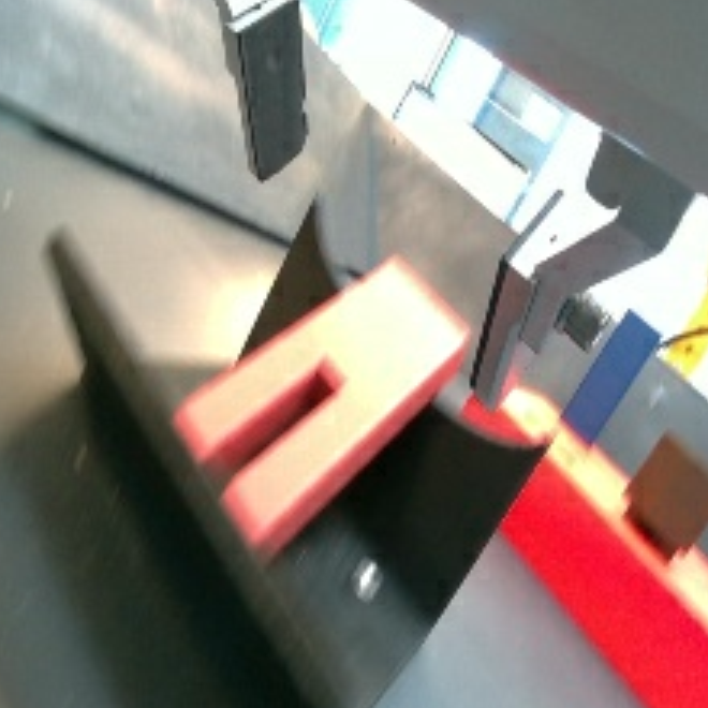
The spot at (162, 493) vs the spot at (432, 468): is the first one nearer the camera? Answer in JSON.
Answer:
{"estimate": true}
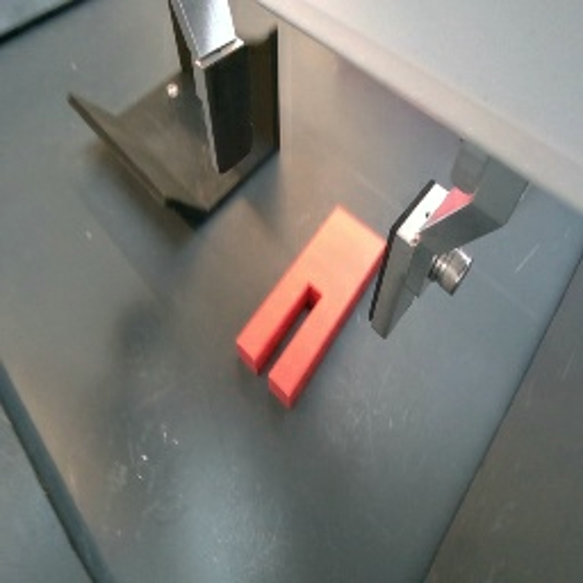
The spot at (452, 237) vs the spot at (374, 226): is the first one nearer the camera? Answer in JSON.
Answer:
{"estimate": true}
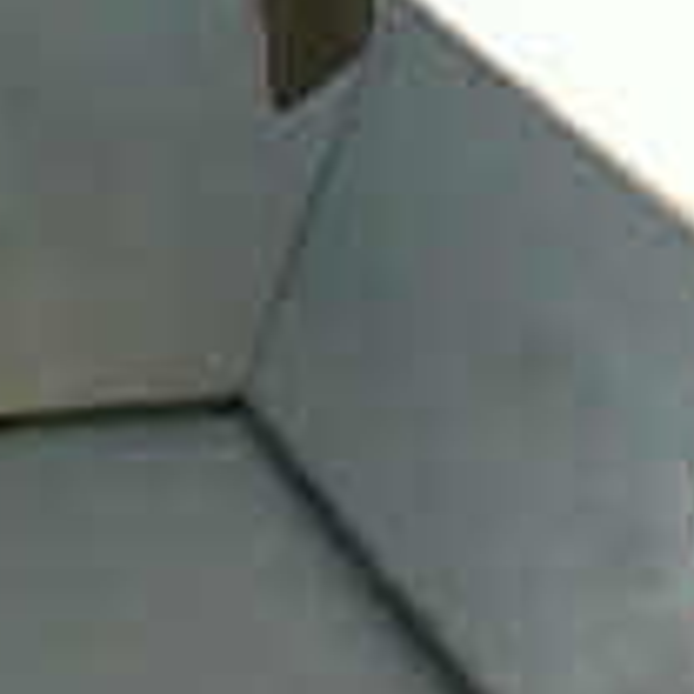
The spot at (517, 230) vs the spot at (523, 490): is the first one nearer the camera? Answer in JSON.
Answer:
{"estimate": false}
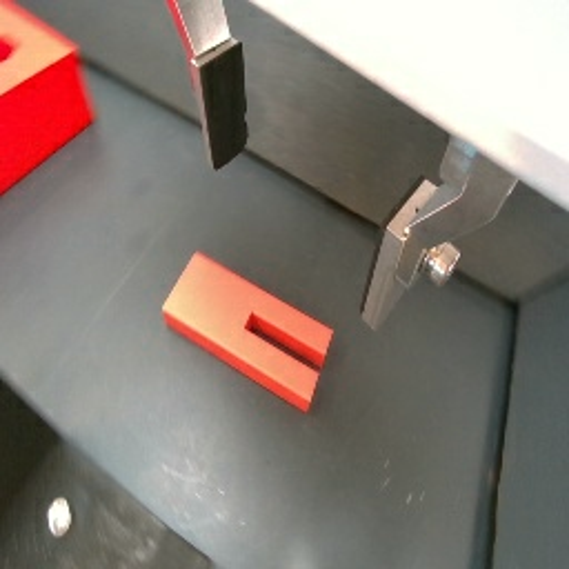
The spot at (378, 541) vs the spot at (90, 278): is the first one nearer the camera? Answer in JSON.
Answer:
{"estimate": true}
